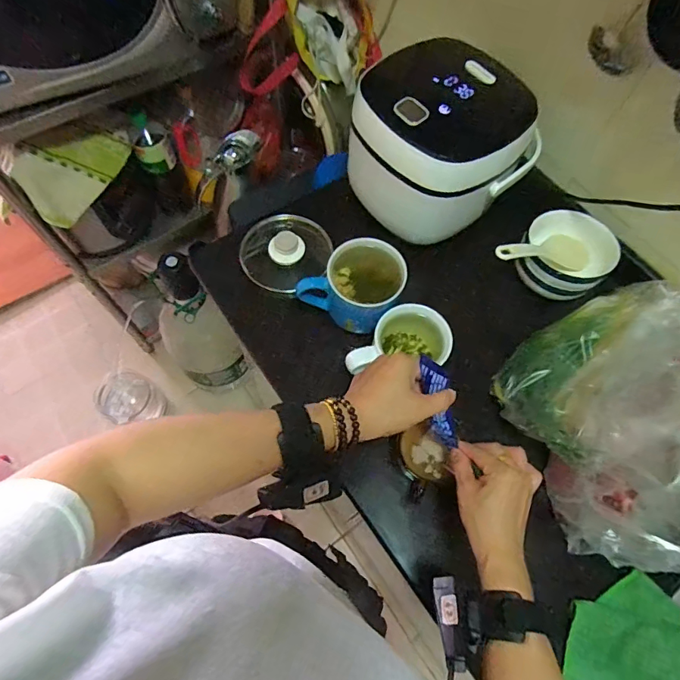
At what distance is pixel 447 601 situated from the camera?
0.403 meters

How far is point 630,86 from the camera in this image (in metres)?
0.565

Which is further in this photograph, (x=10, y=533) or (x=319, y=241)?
(x=319, y=241)

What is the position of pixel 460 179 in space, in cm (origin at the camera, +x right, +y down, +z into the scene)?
(15.3, -20.4, 56.8)

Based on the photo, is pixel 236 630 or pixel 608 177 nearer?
pixel 236 630

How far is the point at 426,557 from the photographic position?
20.98 inches

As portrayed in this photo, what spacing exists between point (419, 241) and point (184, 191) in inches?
24.67

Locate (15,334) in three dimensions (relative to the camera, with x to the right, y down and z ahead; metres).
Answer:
(-0.981, -0.017, 1.355)

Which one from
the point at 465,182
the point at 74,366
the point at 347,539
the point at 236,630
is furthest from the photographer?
the point at 74,366

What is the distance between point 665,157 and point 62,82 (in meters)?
0.895

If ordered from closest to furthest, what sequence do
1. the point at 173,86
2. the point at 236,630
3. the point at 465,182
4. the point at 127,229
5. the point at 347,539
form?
the point at 236,630, the point at 465,182, the point at 173,86, the point at 127,229, the point at 347,539

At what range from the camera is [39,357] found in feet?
4.491

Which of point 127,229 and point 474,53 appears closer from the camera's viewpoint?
point 474,53

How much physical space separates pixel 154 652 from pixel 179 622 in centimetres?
1.6

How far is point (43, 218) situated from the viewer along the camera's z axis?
81.9 cm

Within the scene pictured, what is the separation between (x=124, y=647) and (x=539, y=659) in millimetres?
319

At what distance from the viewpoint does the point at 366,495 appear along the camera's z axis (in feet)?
1.817

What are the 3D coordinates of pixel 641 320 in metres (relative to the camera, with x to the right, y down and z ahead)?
(0.366, -0.023, 0.543)

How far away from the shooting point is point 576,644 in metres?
0.491

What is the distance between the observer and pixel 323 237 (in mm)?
692

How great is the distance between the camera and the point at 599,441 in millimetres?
464

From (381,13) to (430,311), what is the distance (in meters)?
0.613

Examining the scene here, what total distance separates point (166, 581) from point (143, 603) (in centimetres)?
1.3
